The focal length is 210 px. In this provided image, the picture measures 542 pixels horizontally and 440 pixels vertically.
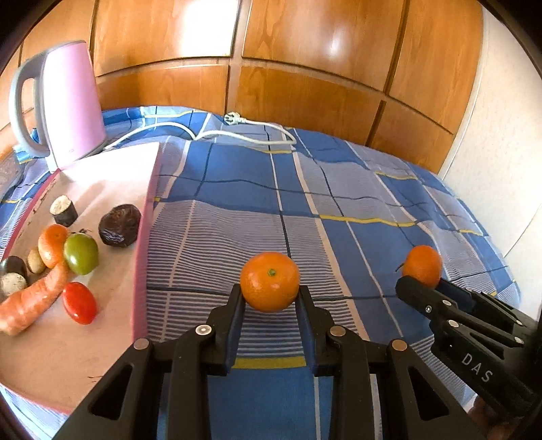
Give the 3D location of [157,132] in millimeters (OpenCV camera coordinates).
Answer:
(-221, -204, 334)

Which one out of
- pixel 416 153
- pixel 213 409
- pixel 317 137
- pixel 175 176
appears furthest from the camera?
pixel 416 153

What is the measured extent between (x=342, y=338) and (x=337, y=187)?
9.89 inches

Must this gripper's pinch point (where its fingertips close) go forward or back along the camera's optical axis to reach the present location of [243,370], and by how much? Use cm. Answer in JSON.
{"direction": "back", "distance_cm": 2.4}

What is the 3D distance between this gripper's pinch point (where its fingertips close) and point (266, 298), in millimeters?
33

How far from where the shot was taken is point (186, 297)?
5.27 inches

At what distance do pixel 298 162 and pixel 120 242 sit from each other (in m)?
0.275

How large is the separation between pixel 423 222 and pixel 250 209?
27.2cm

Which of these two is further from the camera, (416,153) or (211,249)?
(416,153)

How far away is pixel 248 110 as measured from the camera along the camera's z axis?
0.424m

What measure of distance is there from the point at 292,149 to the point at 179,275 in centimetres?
28.8

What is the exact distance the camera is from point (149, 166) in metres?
0.237

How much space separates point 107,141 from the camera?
29.1cm

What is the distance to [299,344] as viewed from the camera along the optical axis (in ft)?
0.406

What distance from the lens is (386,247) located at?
0.689 ft

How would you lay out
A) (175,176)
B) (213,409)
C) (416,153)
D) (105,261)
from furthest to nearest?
(416,153) > (175,176) > (105,261) > (213,409)

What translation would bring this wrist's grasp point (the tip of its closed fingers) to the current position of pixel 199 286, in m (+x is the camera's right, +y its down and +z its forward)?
(-0.050, 0.003, 0.012)

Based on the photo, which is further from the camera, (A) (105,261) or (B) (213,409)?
(A) (105,261)

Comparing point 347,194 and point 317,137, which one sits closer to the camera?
point 347,194

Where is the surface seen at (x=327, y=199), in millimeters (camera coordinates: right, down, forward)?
(76, -47, 261)

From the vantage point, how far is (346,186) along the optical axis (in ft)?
0.965

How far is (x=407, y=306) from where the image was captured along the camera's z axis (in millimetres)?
152

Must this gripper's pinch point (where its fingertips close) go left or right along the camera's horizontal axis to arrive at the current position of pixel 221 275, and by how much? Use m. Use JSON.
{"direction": "left", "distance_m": 0.036}

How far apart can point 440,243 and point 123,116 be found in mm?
682

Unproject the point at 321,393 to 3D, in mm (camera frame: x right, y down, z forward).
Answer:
(33, 99, 100)

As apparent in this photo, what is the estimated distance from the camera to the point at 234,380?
10.1 cm

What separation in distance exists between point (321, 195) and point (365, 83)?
387mm
